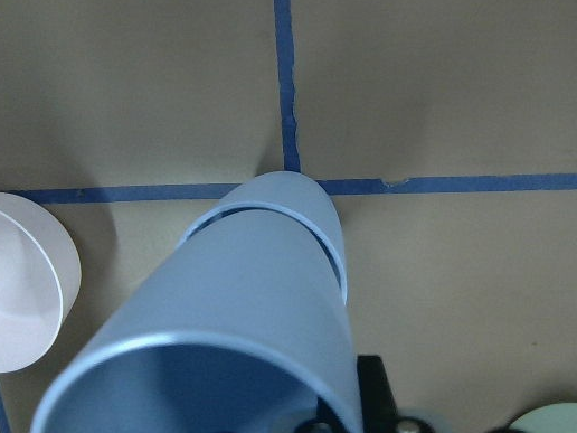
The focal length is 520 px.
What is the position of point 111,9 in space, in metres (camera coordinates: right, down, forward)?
(-0.102, -0.120, 0.300)

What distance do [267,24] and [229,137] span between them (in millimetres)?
70

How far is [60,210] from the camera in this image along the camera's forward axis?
1.137 ft

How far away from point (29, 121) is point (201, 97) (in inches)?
4.44

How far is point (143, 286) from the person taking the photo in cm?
15.1

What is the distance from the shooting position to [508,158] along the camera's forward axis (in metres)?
0.29

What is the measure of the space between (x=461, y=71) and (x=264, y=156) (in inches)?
4.89

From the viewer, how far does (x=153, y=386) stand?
0.17 m

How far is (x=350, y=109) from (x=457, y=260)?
11.6cm

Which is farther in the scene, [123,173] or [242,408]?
[123,173]

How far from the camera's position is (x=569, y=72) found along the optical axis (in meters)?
0.27

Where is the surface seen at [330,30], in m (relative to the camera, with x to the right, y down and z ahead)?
(0.023, -0.104, 0.285)

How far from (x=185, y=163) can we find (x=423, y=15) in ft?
0.54

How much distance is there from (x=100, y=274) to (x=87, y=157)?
8.1 centimetres

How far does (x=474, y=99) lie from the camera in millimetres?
286

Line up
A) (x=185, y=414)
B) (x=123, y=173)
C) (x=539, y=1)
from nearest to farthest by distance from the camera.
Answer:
1. (x=185, y=414)
2. (x=539, y=1)
3. (x=123, y=173)

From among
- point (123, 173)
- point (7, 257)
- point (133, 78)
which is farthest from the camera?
point (7, 257)

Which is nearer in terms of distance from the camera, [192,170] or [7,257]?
[192,170]

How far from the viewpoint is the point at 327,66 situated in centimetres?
29.2

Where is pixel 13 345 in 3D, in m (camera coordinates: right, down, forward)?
(-0.183, 0.086, 0.357)

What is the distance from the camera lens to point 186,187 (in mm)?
329

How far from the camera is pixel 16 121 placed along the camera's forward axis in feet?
1.09

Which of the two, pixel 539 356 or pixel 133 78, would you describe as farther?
pixel 539 356
